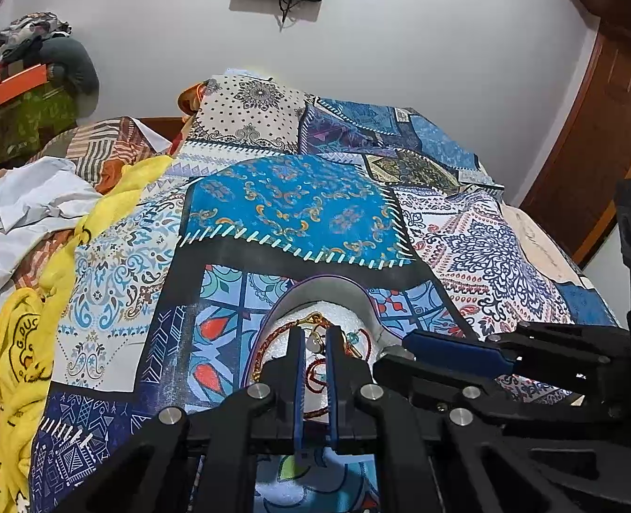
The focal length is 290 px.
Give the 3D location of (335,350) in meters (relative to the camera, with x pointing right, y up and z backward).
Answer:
(0.007, -0.035, -0.103)

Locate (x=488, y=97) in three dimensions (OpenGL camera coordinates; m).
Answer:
(1.070, 0.995, -1.357)

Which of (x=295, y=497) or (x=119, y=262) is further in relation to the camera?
(x=119, y=262)

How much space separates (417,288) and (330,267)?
0.077m

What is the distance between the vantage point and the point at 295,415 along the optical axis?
7.2cm

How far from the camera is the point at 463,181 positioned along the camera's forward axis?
62.2 cm

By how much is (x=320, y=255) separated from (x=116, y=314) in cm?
18.1

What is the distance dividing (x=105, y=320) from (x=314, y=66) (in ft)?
4.732

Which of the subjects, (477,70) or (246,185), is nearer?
(246,185)

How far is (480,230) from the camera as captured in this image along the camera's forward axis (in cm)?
28.8

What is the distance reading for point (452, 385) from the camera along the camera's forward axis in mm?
96

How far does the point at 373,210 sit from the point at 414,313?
0.418 ft

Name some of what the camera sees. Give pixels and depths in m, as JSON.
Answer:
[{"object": "tray", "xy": [330, 289], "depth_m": 0.183}]

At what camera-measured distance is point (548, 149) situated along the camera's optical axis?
156.5cm

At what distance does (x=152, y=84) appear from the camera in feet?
3.620

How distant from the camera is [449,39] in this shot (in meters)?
1.106

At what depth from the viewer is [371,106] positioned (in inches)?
31.73

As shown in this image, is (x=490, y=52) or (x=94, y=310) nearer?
(x=94, y=310)
